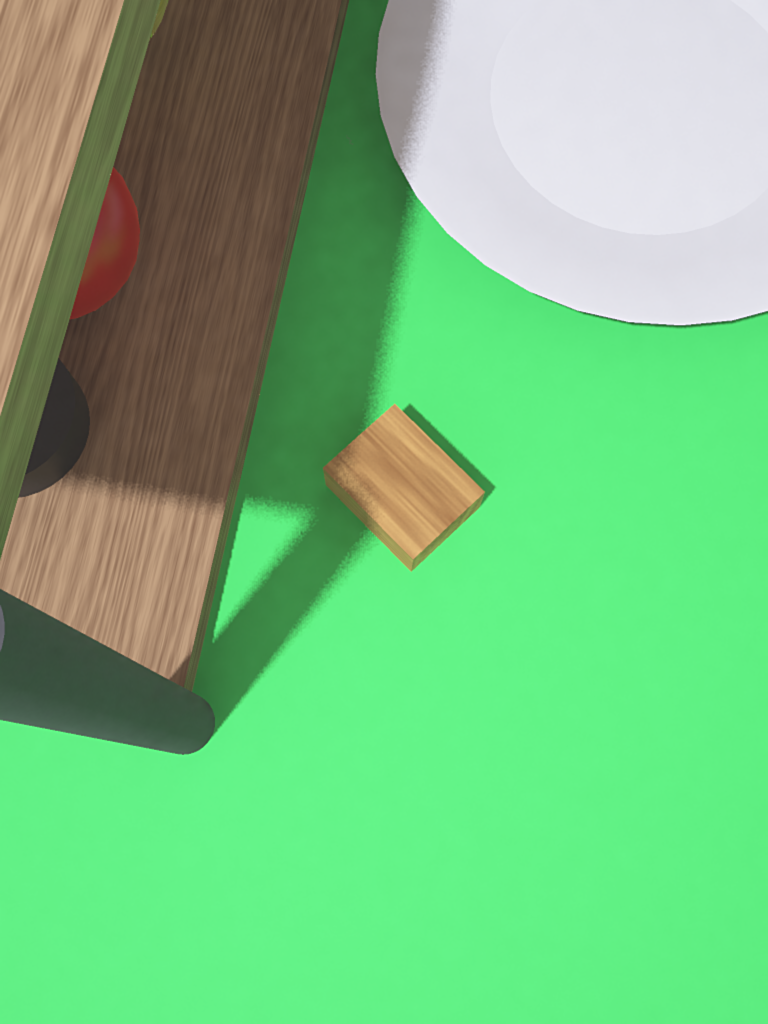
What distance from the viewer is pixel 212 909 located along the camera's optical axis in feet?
1.138

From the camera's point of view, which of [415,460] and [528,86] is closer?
[415,460]

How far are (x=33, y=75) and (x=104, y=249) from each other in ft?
0.536

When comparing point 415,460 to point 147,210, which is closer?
point 415,460

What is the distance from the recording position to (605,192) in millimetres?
416

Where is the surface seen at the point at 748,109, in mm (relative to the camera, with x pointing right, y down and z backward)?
(152, -168, -427)

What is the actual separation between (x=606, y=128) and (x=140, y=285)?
0.202m

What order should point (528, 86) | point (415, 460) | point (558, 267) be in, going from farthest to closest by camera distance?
point (528, 86)
point (558, 267)
point (415, 460)

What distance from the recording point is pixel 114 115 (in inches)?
7.72

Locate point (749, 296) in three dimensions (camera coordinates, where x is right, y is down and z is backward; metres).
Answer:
(0.139, -0.082, -0.387)

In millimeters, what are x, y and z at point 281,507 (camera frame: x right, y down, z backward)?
(-39, -2, -385)

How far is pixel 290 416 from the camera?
394mm

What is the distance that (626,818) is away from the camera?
355 millimetres

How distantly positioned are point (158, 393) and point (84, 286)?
1.90 inches

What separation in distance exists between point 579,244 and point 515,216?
2.8 cm

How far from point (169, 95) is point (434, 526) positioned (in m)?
0.209

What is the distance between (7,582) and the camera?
14.17 inches

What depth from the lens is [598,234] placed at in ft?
1.343

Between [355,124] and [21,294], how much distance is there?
11.33 inches

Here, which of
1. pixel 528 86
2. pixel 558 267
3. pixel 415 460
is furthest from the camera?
pixel 528 86

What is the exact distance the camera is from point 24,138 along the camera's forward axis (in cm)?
18.3

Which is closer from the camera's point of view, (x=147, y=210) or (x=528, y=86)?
(x=147, y=210)

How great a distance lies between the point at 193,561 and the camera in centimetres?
36.2
